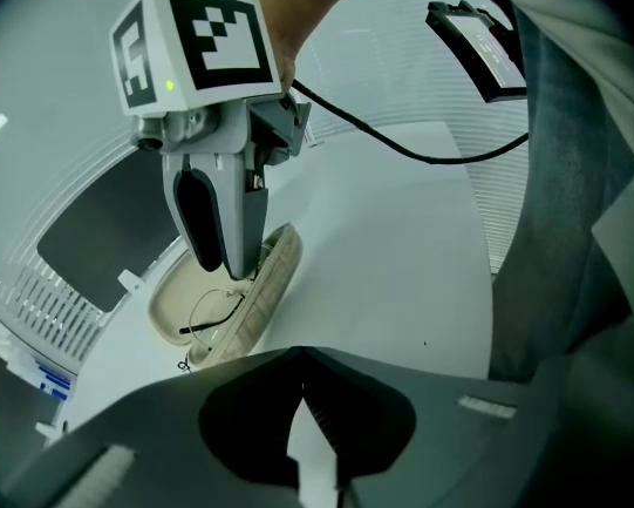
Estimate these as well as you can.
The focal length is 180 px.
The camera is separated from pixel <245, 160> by 9.3 centimeters.
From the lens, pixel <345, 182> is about 28.4 centimeters away.
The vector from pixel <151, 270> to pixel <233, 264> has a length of 38.9 centimeters.
